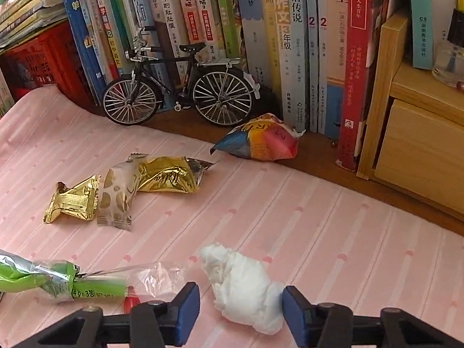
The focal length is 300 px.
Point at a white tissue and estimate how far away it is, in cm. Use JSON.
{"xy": [246, 298], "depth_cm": 16.3}
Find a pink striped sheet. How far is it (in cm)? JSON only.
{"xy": [326, 240], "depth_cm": 20.6}
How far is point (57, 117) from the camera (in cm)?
34.6
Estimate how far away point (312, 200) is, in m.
0.23
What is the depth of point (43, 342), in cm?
6.3
